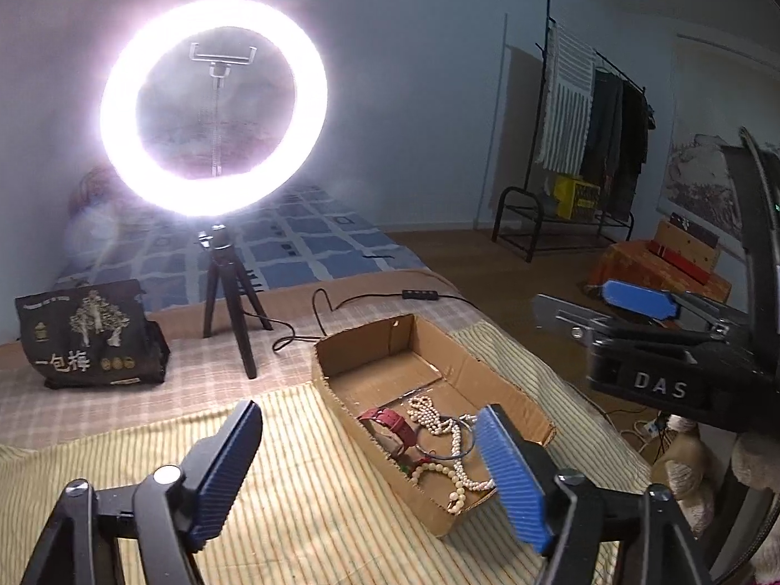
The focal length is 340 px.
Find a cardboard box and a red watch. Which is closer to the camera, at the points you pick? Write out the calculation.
Cardboard box: pixel (390, 360), depth ≈ 47.8 cm
Red watch: pixel (381, 416), depth ≈ 32.6 cm
Comparison: 32.6 < 47.8
Closer: red watch
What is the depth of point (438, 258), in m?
1.728
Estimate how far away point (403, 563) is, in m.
0.246
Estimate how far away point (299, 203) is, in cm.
125.8
